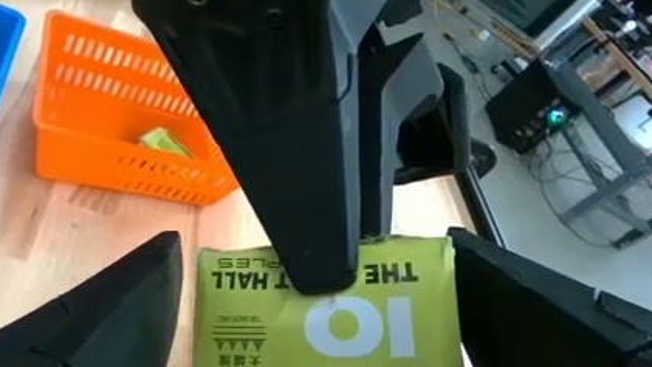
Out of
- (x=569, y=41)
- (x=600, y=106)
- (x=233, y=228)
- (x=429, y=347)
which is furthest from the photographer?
(x=569, y=41)

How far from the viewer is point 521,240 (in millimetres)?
2587

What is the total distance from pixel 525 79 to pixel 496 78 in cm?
72.0

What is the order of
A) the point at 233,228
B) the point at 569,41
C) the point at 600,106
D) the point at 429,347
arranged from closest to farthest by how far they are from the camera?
1. the point at 429,347
2. the point at 233,228
3. the point at 600,106
4. the point at 569,41

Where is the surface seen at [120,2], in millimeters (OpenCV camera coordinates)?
(-198, -175, 463)

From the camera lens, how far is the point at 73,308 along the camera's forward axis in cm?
6.7

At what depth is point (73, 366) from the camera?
5.7 cm

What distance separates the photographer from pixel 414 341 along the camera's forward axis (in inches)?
3.62

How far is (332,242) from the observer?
0.092 meters

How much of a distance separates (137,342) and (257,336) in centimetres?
2.4

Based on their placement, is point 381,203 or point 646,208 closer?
point 381,203

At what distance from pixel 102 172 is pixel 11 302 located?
93 mm

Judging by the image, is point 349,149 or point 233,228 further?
point 233,228

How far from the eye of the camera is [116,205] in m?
0.322

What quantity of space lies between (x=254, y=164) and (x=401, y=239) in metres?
0.031

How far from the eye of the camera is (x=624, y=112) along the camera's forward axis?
10.840 feet

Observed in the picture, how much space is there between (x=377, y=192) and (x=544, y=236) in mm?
2919

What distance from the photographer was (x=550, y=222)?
296.3 centimetres

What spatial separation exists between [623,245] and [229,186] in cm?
360.5

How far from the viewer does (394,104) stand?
0.134 metres

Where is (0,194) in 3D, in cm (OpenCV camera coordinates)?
(-19.0, 0.7, 27.6)

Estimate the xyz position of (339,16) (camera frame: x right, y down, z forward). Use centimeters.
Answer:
(0.3, -3.4, 10.3)

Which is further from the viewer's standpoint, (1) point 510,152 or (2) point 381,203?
(1) point 510,152
